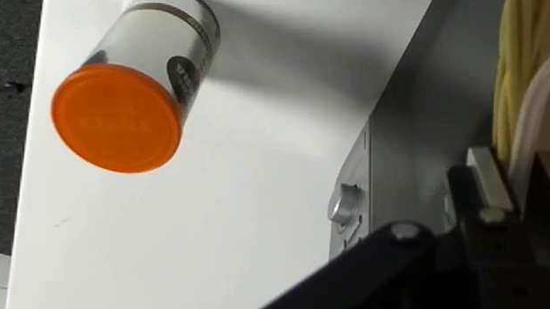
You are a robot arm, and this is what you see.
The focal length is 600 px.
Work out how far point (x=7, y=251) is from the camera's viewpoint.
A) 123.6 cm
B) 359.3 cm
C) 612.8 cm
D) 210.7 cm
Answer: D)
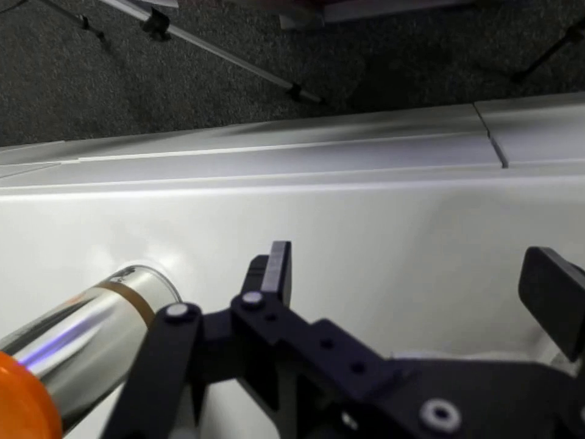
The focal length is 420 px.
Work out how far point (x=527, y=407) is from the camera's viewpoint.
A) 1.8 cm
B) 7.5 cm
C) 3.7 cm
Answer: B)
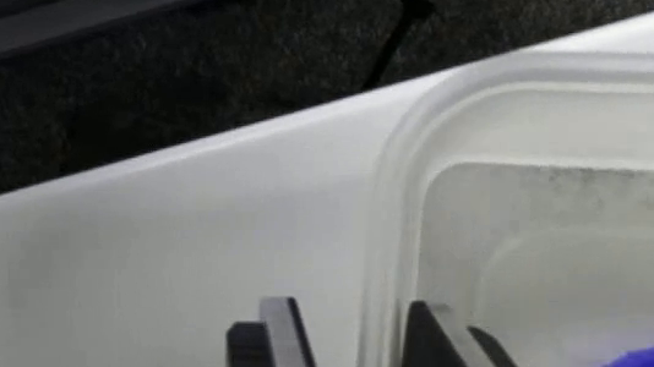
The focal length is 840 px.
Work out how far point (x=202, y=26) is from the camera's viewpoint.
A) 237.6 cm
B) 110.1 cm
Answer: B)
